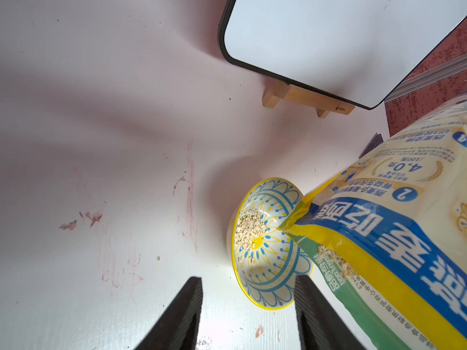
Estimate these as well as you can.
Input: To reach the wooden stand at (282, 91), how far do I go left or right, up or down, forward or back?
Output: 4.5 centimeters to the right, then 6.1 centimeters up, then 21.6 centimeters forward
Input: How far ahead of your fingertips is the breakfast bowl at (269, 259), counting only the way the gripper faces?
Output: 10.5 centimeters
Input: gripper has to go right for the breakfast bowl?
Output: yes
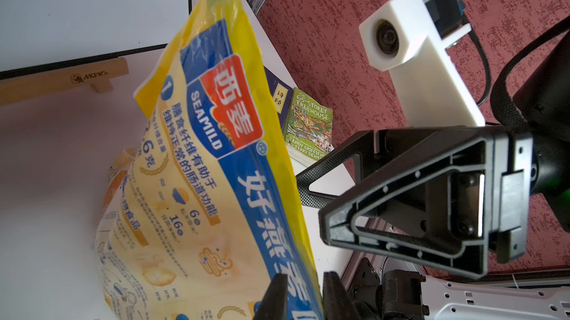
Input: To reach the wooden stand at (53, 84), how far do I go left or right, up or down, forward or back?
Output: 26.1 centimeters to the left, then 5.2 centimeters up, then 17.2 centimeters forward
